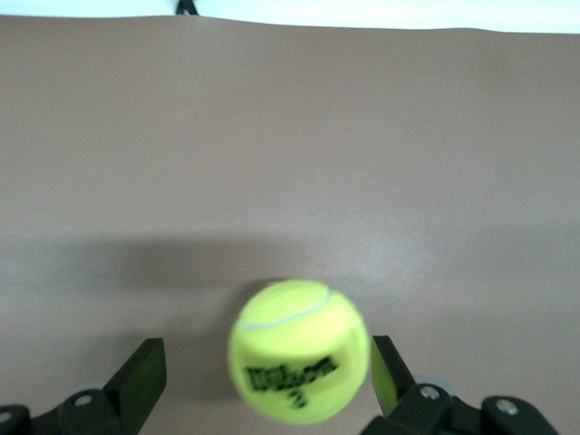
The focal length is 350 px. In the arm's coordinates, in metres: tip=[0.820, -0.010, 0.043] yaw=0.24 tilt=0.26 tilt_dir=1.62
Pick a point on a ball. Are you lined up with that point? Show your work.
Ball: pixel (299, 348)
Spot straight below the gripper: (269, 346)
Gap right in the picture ≈ 0.014 m
Gap up in the picture ≈ 0.002 m
Picture right, in the arm's axes = (cos(yaw), sin(yaw)) = (cos(0.24), sin(0.24)) = (0.971, 0.238)
Picture up, in the arm's axes = (-sin(yaw), cos(yaw)) = (-0.238, 0.971)
Move = gap right · picture right + gap up · picture up = 0.014 · (0.971, 0.238) + 0.002 · (-0.238, 0.971) = (0.013, 0.005) m
Target = tip + move = (0.820, -0.010) + (0.013, 0.005) = (0.833, -0.005) m
Distance to move = √(0.013² + 0.005²) = 0.014 m
Lined up (within 0.02 m)? 0.014 < 0.02, so yes
